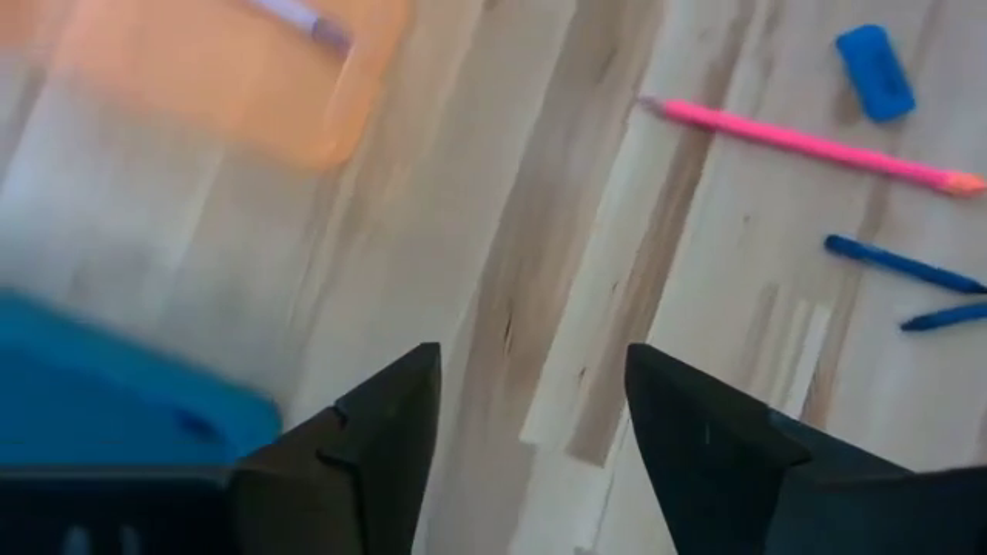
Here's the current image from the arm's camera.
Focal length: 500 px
the blue pen located at (841, 245) left-right offset from the jaws ... right 0.165 m
L/R of the blue eraser w.r.t. gripper ... right
the blue eraser forward distance from tips along the gripper's pointing direction ... 0.184 m
Camera frame vertical offset sign from the tool axis for the blue eraser ... up
